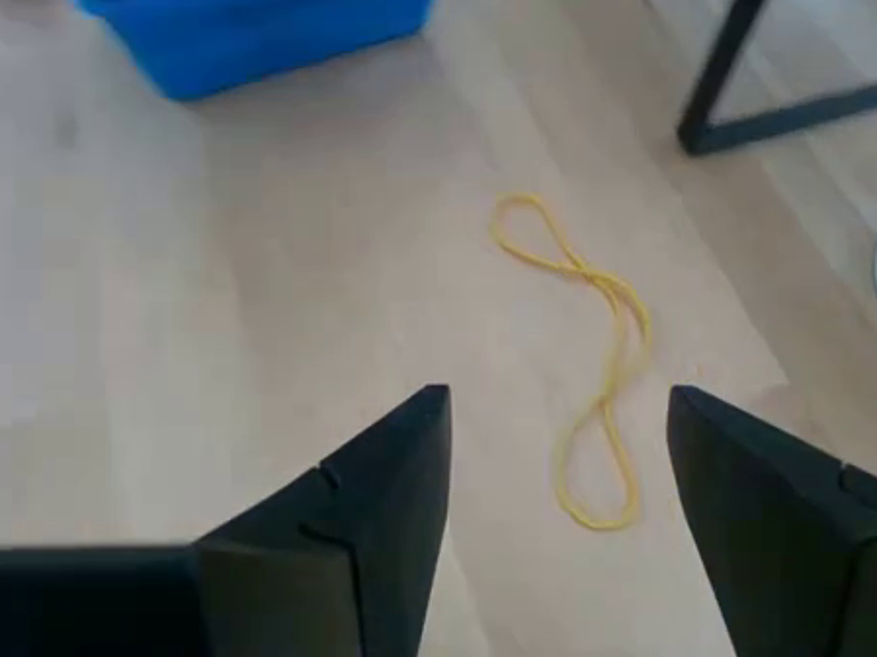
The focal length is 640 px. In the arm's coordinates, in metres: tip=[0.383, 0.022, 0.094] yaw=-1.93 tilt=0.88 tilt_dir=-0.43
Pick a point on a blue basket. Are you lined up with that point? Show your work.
Blue basket: pixel (227, 28)
Going straight down, the gripper lands at: (512, 533)
Offset right in the image ≈ -0.119 m
Offset up in the image ≈ 0.183 m
Image right, in the arm's axes = (cos(yaw), sin(yaw)) = (cos(-1.93), sin(-1.93)) = (-0.352, -0.936)
Image up, in the arm's axes = (-sin(yaw), cos(yaw)) = (0.936, -0.352)
Move = offset right × image right + offset up × image up = -0.119 × (-0.352, -0.936) + 0.183 × (0.936, -0.352) = (0.213, 0.047) m
Target = tip + move = (0.383, 0.022) + (0.213, 0.047) = (0.596, 0.069) m
Length of the move = √(0.213² + 0.047²) = 0.218 m
Lined up (within 0.02 m)? 0.218 ≥ 0.02, so no
